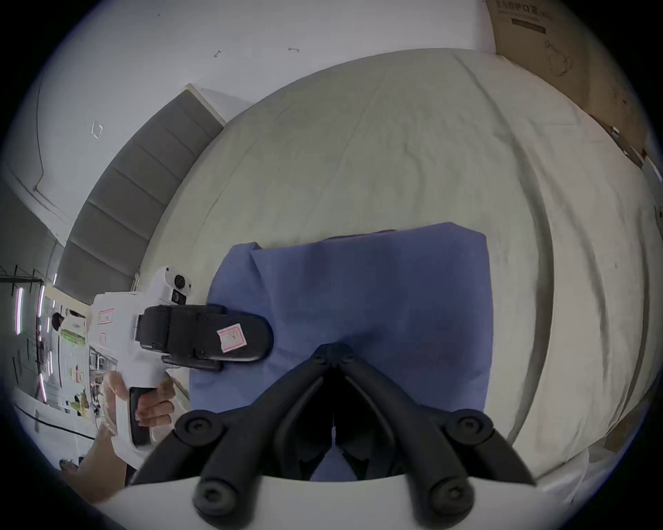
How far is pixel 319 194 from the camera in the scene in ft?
0.685

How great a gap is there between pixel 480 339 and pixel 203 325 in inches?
8.72

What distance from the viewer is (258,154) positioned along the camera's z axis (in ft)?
1.113

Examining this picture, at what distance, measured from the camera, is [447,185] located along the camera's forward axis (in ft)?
0.492

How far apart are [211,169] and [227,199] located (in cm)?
27.7

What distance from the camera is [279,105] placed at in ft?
1.579

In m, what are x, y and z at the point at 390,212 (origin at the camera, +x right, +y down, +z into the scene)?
(0.052, -0.047, 0.164)

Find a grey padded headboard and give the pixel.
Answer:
[135, 187]

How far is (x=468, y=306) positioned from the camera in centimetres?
10.4

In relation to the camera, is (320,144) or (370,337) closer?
(370,337)

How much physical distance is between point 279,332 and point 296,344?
1.9cm

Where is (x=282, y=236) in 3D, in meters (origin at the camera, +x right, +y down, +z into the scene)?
(-0.053, -0.031, 0.207)

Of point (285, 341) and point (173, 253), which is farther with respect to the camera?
point (173, 253)

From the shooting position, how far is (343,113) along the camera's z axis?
0.281 meters

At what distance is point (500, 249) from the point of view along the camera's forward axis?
0.111 metres

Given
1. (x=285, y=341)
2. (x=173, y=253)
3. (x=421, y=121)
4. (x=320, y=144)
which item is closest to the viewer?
(x=285, y=341)

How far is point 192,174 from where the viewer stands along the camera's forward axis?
585 mm

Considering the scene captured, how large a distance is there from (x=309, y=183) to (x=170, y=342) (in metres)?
0.234
